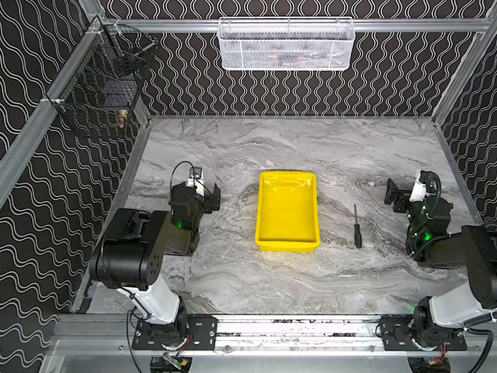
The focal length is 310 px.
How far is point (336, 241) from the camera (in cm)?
91.4
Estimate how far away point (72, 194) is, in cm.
84.4
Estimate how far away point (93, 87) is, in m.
0.937
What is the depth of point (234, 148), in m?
1.146
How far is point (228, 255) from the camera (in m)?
0.888
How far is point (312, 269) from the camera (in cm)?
86.4
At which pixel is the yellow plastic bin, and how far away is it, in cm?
(286, 220), 94.5 cm
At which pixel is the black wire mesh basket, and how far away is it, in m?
(99, 86), 0.961 m
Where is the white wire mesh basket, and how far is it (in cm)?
(331, 48), 88.1 cm
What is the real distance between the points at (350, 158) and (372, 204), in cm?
19.0
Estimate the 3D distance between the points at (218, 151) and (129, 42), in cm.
46.7
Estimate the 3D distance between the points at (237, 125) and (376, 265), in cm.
69.5
